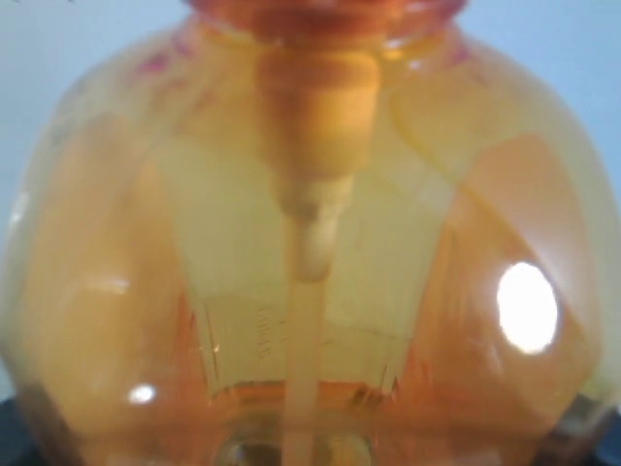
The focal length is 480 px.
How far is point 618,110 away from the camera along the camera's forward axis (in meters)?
0.433

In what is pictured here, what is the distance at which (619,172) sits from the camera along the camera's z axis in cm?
46.1

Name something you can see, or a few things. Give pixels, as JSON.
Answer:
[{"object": "bottle", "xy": [310, 292]}]
